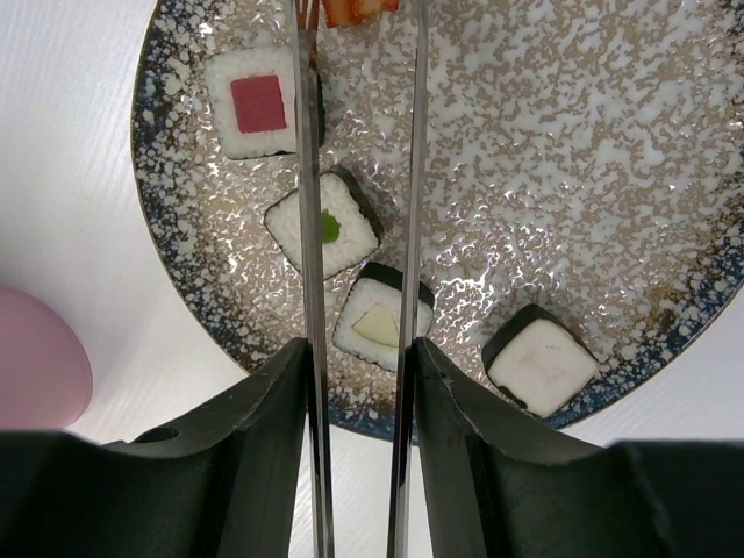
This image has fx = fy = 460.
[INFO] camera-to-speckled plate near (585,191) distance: 7.9 inches
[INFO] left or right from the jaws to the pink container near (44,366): left
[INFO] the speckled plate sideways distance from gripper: 3.9 inches right
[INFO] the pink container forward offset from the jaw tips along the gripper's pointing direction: 1.8 inches
